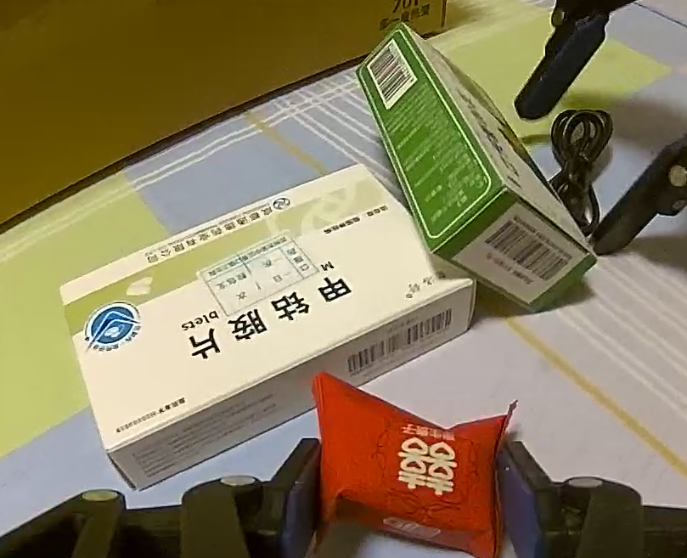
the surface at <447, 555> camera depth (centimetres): 15.8
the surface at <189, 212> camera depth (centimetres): 26.2
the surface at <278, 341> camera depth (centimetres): 18.1
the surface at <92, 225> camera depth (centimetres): 26.0
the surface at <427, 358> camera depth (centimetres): 20.3
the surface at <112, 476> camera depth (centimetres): 18.0
